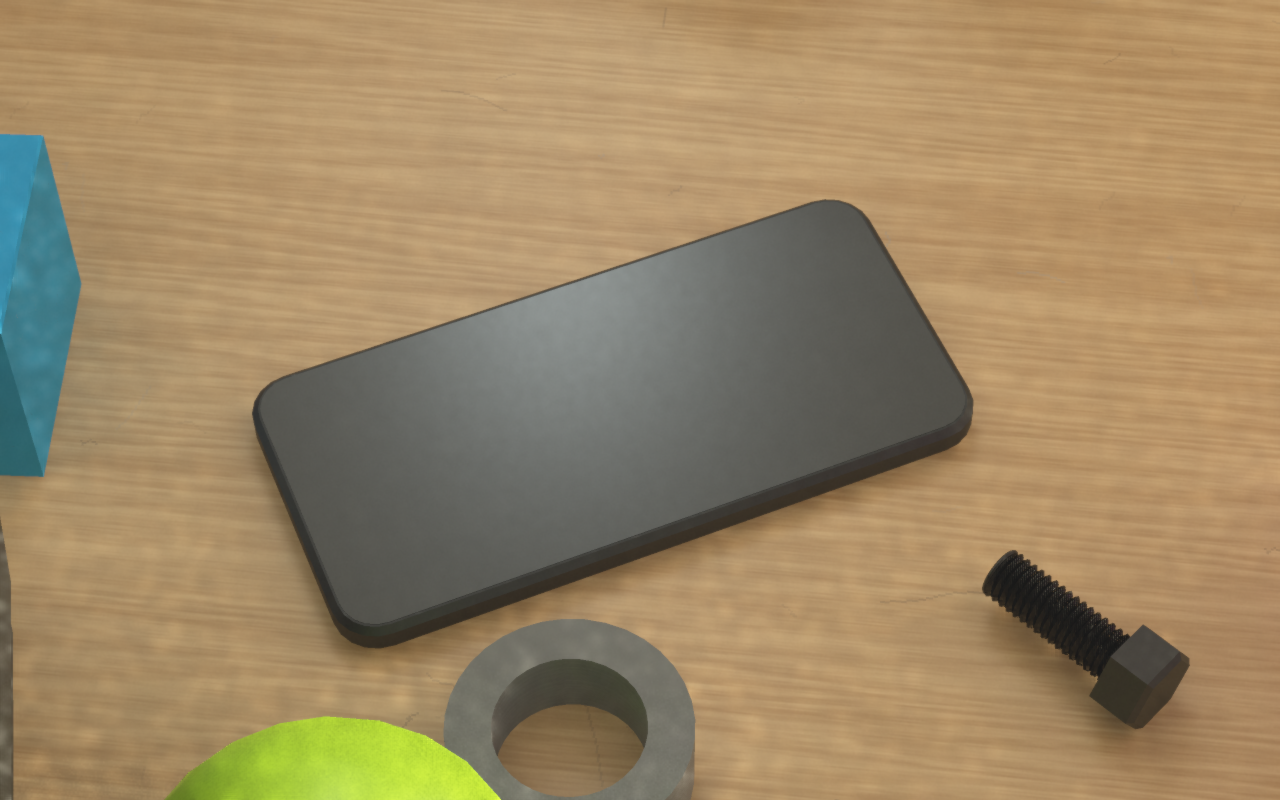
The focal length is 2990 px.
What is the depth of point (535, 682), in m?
0.621
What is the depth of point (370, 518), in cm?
64.9
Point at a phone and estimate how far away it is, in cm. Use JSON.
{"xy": [606, 420], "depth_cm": 66.4}
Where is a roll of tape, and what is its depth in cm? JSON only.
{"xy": [575, 677], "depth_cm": 62.2}
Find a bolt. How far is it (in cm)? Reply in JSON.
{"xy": [1091, 641], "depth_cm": 62.5}
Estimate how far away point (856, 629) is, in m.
0.642
